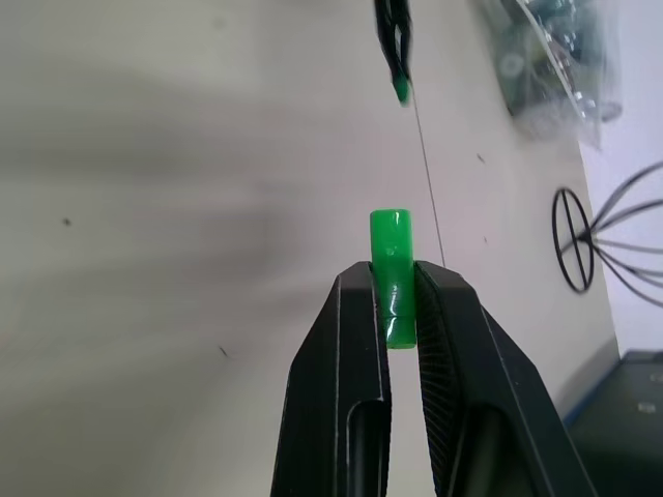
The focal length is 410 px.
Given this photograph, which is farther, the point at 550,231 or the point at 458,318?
the point at 550,231

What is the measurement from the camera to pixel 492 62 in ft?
1.412

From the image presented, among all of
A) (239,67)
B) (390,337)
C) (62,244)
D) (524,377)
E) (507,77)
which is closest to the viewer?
(524,377)

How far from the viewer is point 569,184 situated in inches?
21.38

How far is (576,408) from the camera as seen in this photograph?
0.417m

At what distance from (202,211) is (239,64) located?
7.7cm

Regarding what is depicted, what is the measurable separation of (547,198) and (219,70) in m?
0.442

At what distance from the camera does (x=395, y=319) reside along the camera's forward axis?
9.4cm

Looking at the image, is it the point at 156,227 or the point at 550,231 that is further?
the point at 550,231

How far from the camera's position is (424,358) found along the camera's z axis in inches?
3.16

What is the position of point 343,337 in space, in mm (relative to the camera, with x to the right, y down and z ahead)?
(3, 15, 68)

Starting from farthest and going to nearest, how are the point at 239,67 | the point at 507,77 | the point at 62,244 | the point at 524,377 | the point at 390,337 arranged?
the point at 507,77, the point at 239,67, the point at 62,244, the point at 390,337, the point at 524,377

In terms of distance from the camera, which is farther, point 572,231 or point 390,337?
point 572,231

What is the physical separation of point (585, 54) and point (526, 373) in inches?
19.22

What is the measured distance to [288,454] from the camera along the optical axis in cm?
5.5

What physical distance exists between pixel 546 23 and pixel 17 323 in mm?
486

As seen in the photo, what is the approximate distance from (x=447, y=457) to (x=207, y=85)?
17.1 centimetres

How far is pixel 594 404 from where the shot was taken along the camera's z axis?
417 millimetres

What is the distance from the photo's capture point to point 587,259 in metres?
0.550

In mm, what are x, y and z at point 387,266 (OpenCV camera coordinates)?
(14, 4, 97)

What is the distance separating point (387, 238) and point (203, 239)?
9.3 centimetres

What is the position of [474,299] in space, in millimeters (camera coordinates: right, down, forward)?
(27, 9, 75)

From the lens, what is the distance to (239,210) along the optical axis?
180 mm
